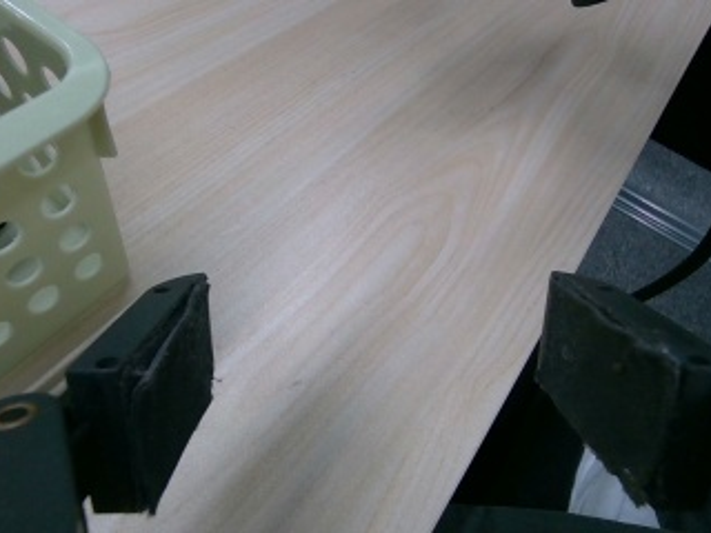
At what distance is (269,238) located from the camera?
0.608 ft

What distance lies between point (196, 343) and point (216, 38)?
0.21 metres

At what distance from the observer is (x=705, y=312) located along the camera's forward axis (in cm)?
106.9

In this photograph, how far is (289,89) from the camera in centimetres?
23.6

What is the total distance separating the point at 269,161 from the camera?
208mm

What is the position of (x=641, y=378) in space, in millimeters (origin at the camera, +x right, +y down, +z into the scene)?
(42, 16, 72)

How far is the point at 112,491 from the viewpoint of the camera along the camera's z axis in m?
0.07

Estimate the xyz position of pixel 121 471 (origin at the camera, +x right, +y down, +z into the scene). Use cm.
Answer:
(-3.3, 2.9, 6.6)

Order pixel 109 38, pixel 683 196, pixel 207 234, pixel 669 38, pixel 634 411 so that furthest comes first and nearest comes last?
pixel 683 196
pixel 669 38
pixel 109 38
pixel 207 234
pixel 634 411

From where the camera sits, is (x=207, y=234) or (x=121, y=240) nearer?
(x=121, y=240)

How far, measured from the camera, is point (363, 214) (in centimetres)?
20.1

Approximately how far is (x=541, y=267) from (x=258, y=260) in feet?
0.38

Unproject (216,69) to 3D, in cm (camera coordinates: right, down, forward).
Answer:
(-6.8, -9.7, 23.4)

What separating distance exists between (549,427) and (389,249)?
0.431 ft

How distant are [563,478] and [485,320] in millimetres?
107

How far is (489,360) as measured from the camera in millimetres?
175

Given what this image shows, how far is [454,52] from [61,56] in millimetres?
229

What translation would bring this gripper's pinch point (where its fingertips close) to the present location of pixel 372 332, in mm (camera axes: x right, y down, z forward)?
(0, 16, 58)

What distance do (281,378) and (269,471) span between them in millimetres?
29

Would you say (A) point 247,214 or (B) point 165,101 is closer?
(A) point 247,214

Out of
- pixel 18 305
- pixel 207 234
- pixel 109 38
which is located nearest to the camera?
pixel 18 305

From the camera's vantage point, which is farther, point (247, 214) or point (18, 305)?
point (247, 214)

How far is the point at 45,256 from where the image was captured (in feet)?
0.40

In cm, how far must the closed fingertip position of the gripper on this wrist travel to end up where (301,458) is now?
6.3

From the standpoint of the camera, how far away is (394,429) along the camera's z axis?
154 millimetres

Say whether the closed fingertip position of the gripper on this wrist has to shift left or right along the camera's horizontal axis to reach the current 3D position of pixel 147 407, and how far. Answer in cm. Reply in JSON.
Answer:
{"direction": "left", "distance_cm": 3.6}

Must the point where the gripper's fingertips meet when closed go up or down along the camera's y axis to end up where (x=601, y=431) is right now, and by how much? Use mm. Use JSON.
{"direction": "down", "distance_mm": 20}
